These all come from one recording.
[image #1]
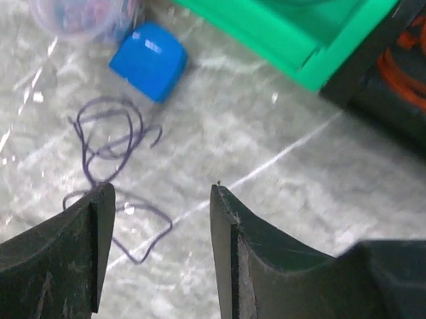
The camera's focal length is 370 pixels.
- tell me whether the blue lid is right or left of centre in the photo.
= left
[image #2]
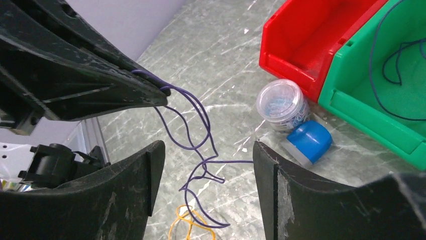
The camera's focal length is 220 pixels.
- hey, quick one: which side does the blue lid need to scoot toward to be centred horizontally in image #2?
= left
